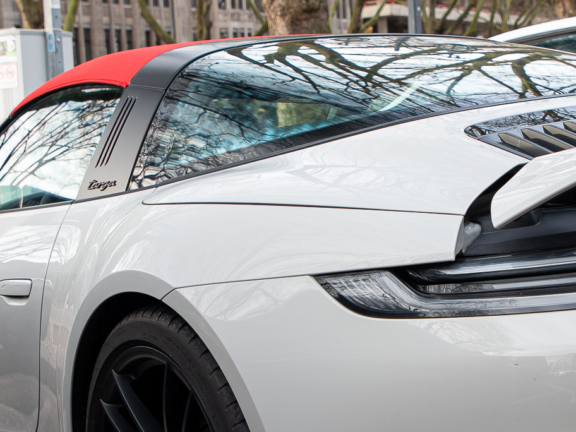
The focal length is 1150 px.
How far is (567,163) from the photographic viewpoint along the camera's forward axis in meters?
1.96

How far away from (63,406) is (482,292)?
124cm

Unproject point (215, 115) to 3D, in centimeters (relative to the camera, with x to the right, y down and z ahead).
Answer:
(-17, -24, 278)

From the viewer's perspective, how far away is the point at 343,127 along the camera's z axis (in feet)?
8.27

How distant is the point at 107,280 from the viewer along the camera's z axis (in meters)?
2.53

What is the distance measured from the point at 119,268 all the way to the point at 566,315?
1041mm

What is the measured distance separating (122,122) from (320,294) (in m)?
1.09

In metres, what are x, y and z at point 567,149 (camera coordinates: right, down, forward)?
(0.53, -0.13, 2.16)

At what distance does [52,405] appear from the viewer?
2841 millimetres

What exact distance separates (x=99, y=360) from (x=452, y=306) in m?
0.98

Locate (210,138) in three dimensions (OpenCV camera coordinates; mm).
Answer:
(-176, -180, 2714)

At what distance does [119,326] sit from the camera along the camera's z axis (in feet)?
8.15

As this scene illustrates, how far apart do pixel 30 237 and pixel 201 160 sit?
617 millimetres

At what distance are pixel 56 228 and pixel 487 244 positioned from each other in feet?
4.32

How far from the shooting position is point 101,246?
2642mm

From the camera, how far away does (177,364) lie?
2.27 metres

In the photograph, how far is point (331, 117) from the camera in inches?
102

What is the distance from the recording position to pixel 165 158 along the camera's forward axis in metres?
2.76
